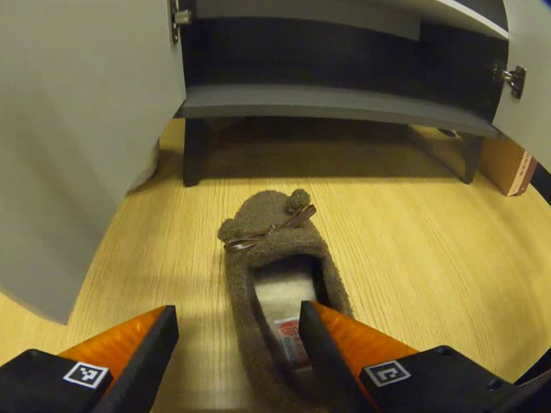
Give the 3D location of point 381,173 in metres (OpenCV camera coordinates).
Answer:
(0.178, -0.061, 0.408)

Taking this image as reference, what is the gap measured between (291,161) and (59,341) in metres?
0.439

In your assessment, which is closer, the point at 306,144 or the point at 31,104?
the point at 31,104

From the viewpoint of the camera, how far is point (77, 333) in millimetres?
185

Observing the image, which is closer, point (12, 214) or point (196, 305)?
point (12, 214)

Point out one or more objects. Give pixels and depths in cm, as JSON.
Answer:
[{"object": "floor", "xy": [434, 248], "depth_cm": 29.3}]

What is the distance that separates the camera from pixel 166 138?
19.02 inches

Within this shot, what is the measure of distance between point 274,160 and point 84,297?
1.190ft

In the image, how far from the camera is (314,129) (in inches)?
20.07

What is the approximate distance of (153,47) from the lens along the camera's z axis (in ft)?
0.512

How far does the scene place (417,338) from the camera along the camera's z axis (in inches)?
8.08

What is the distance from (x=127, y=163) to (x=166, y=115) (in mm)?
87

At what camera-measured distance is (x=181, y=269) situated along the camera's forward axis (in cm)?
27.1

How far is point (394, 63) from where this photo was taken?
466 millimetres

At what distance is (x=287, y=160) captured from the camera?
427 mm

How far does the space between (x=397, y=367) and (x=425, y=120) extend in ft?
1.108

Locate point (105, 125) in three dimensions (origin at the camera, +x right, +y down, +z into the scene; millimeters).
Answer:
(-95, -53, 118)

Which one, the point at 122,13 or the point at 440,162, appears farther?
the point at 440,162
